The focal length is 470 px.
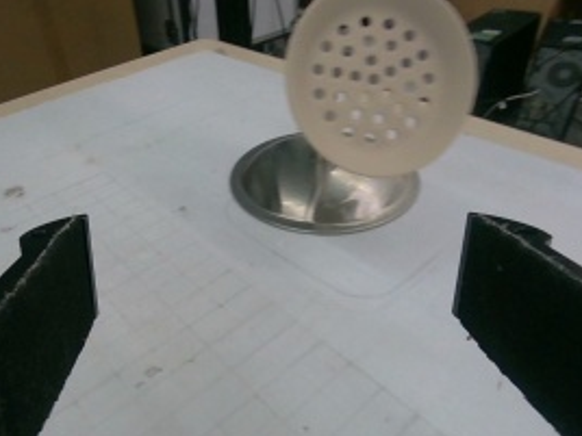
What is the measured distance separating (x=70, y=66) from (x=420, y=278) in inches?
74.14

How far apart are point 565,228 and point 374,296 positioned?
0.14 m

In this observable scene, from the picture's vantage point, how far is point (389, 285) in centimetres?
29.0

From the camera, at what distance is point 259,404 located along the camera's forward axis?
225 mm

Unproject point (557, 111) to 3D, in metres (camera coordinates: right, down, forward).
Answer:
(0.820, -0.332, 1.599)

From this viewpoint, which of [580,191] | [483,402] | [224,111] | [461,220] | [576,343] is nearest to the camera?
[576,343]

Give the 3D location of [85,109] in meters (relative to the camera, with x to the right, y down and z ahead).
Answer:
(-0.233, -0.124, 0.510)

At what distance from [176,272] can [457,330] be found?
16.6cm

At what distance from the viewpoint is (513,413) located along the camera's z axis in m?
0.23

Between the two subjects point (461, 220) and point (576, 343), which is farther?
point (461, 220)

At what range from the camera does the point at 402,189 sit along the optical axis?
0.36 metres

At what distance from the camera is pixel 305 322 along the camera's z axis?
26.6 centimetres

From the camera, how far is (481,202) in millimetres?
358

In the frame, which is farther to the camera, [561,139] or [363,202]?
[561,139]

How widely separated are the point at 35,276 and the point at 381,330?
21.8cm

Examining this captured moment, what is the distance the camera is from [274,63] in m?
0.66

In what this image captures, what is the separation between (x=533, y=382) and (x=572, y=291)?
1.9cm

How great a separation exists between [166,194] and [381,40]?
0.20 metres

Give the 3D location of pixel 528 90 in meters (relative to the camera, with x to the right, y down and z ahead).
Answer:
(0.744, -0.407, 1.613)

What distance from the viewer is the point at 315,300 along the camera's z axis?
280 mm

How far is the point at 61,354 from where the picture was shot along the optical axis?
0.259ft

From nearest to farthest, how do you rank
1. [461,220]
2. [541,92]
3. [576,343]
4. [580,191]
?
[576,343] → [461,220] → [580,191] → [541,92]

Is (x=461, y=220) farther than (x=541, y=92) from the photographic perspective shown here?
No
